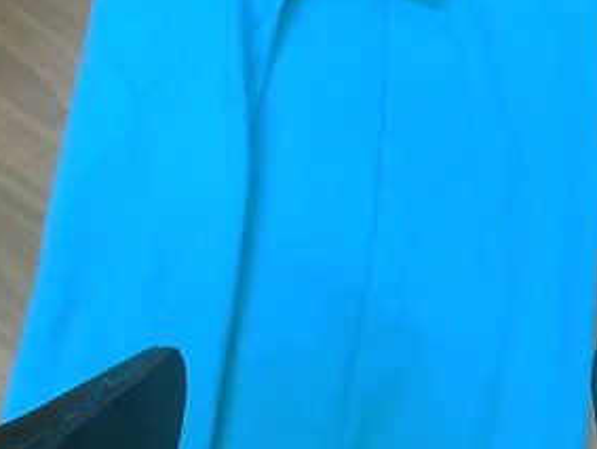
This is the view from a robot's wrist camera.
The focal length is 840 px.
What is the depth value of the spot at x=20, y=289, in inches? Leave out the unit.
14.7
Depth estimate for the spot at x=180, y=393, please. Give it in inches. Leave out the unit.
5.9
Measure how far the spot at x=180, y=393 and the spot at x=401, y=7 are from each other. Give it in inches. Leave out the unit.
9.8
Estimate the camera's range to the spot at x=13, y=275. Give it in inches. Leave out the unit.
14.7
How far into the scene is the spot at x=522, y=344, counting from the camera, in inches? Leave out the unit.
12.5
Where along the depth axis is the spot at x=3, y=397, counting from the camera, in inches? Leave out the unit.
14.4
